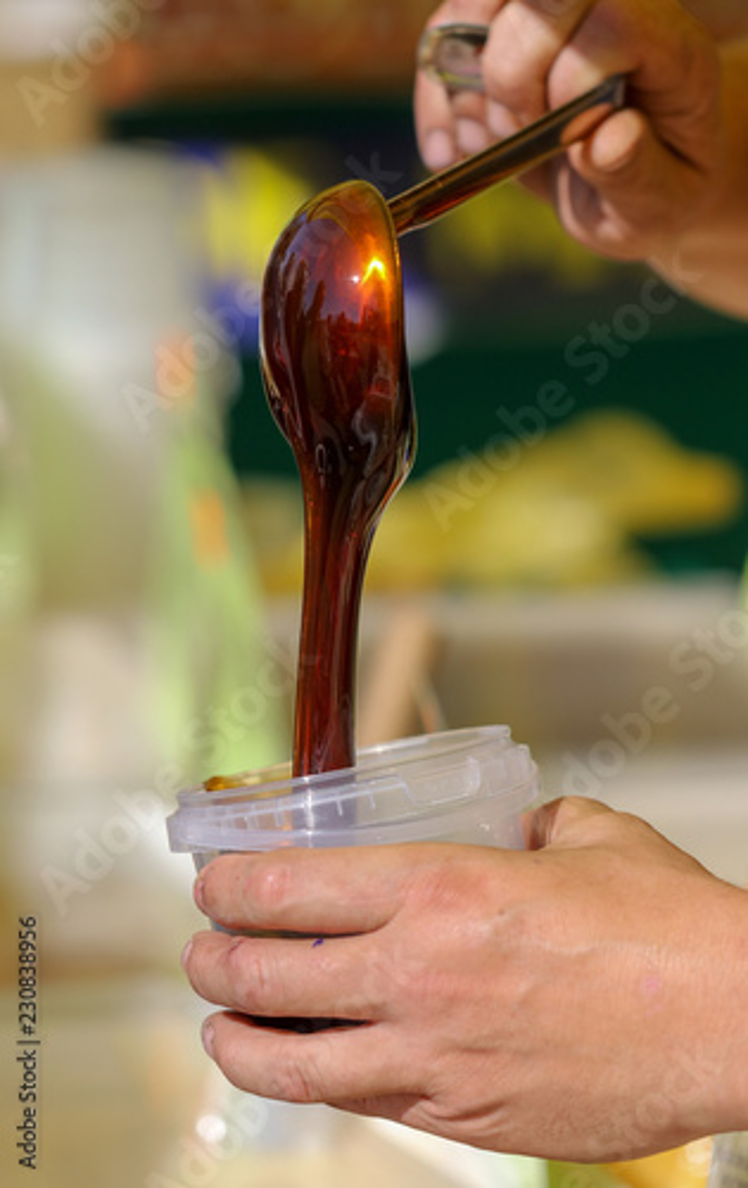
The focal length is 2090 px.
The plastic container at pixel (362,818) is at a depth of 48.3 cm.
